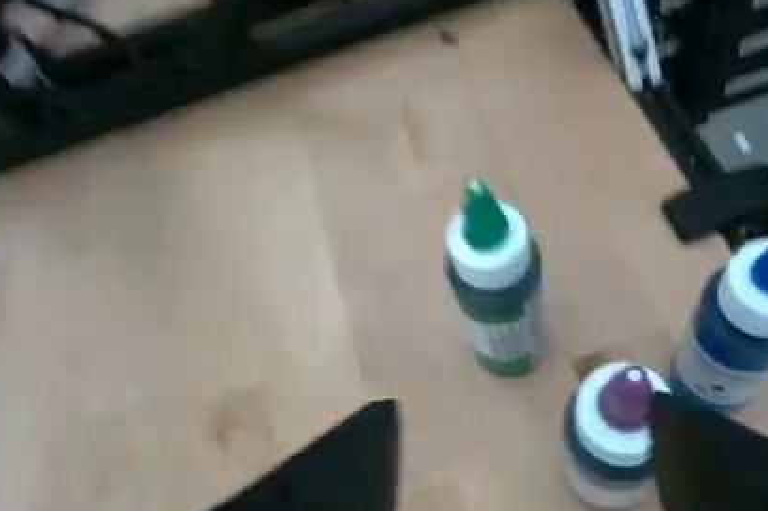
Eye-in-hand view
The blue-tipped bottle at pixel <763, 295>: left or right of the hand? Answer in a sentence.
For alignment with the blue-tipped bottle at pixel <763, 295>, the direction of travel is right.
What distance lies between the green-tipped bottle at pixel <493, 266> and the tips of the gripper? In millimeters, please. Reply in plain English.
Straight-line range from the fingertips to the green-tipped bottle at pixel <493, 266>: 86 millimeters.
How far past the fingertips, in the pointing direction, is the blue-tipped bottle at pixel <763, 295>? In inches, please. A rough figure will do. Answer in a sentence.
The along-axis distance from the fingertips to the blue-tipped bottle at pixel <763, 295> works out to 3 inches.
